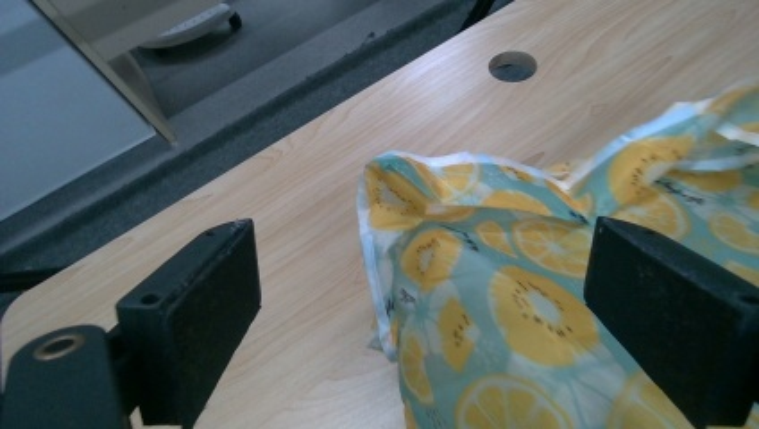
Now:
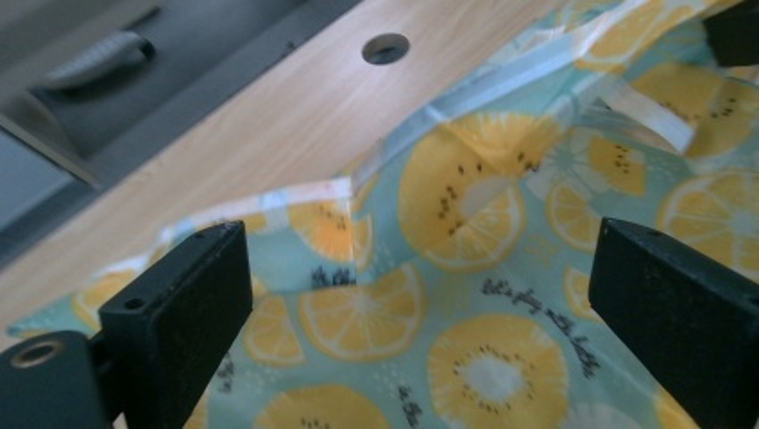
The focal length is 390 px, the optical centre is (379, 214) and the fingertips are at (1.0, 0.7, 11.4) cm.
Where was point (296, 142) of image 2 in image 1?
[423, 142]
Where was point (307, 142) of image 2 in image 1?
[433, 143]
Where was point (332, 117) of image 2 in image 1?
[458, 123]
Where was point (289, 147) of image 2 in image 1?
[416, 145]
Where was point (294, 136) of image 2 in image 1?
[421, 137]
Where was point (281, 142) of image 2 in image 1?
[408, 139]
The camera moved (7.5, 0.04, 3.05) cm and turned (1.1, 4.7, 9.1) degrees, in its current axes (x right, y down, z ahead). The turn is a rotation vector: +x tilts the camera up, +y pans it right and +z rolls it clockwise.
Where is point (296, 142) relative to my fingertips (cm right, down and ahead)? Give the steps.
Match in image 1: (423, 142)
Lens distortion: small
With the camera's turn undone = (423, 142) rotated by (-1.1, -4.7, -9.1) degrees = (380, 147)
Shift in x = 380 - 296 = 84 px
Pixels from centre = 380 - 379 = 1 px
Depth = (focal length · move right - pixels from centre · move ahead) / shift = (390 · 7.5 - 1 · 3.05) / 84 = (2925 - 3.05) / 84 = 2921.95 / 84 = 34.8 cm
Right of the camera = (x - centre x) · depth / focal length = (296 - 379) · 34.8 / 390 = -7.4 cm
Down from the camera = (y - centre y) · depth / focal length = (142 - 214) · 34.8 / 390 = -6.4 cm
From the fingertips = (right, down, depth) - fingertips = (-7.4, -6.4, 34.8) - (1.0, 0.7, 11.4) = (-8.4, -7.1, 23.4) cm
Is that point where the fingertips would close? no
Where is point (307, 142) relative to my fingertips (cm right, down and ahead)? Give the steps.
Match in image 1: (433, 143)
Lens distortion: small
With the camera's turn undone = (433, 143) rotated by (-1.1, -4.7, -9.1) degrees = (390, 146)
Shift in x = 390 - 307 = 83 px
Pixels from centre = 390 - 379 = 11 px
Depth = (focal length · move right - pixels from centre · move ahead) / shift = (390 · 7.5 - 11 · 3.05) / 83 = (2925 - 33.55) / 83 = 2891.45 / 83 = 34.8 cm
Right of the camera = (x - centre x) · depth / focal length = (307 - 379) · 34.8 / 390 = -6.4 cm
Down from the camera = (y - centre y) · depth / focal length = (142 - 214) · 34.8 / 390 = -6.4 cm
From the fingertips = (right, down, depth) - fingertips = (-6.4, -6.4, 34.8) - (1.0, 0.7, 11.4) = (-7.4, -7.1, 23.4) cm
Is that point where the fingertips would close? no
